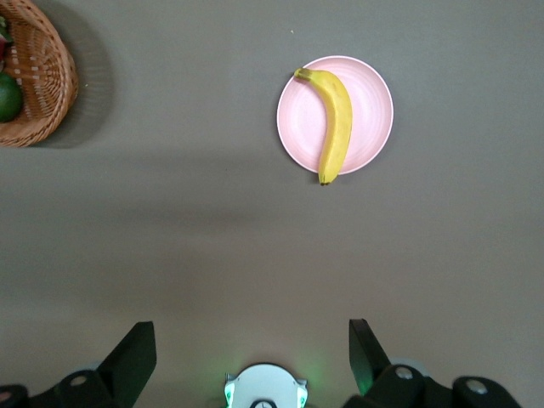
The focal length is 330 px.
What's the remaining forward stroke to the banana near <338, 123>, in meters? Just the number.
0.398
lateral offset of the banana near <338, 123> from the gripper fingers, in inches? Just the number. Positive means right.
4.8
